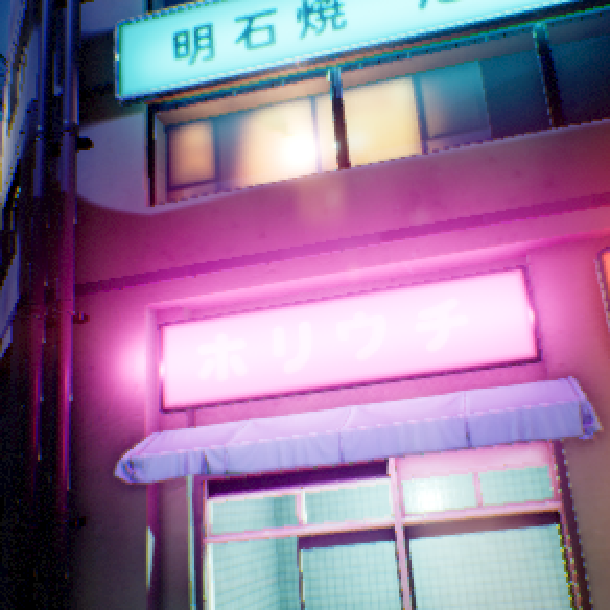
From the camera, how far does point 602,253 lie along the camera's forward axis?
24.2 feet

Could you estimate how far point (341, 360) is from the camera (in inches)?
313

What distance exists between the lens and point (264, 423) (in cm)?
807

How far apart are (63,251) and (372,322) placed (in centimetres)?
411

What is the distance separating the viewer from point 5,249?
12428 millimetres

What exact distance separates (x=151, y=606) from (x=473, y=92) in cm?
760

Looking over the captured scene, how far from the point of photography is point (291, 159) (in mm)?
9499

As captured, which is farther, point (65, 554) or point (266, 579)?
point (266, 579)

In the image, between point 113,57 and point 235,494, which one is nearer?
point 235,494

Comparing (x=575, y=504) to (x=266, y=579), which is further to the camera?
(x=266, y=579)

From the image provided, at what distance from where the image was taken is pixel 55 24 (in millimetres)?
10197

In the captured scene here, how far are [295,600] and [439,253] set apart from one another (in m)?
6.16

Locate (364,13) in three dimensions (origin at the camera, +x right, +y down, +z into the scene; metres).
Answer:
(0.83, -3.90, 8.93)

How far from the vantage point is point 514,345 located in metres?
7.39

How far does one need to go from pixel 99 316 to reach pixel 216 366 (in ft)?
5.81

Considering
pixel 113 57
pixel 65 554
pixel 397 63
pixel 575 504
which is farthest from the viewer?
pixel 113 57

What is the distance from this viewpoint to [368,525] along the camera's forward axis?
7.67m

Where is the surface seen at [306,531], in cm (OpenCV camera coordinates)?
(4, 266, 786)

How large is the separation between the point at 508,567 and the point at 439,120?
6.61 metres

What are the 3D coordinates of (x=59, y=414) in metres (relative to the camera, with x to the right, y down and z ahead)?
(-2.89, 1.32, 8.32)

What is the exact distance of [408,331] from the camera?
780 cm

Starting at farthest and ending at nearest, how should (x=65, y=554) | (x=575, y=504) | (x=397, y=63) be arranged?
(x=397, y=63), (x=65, y=554), (x=575, y=504)

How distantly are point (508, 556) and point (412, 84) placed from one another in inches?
278
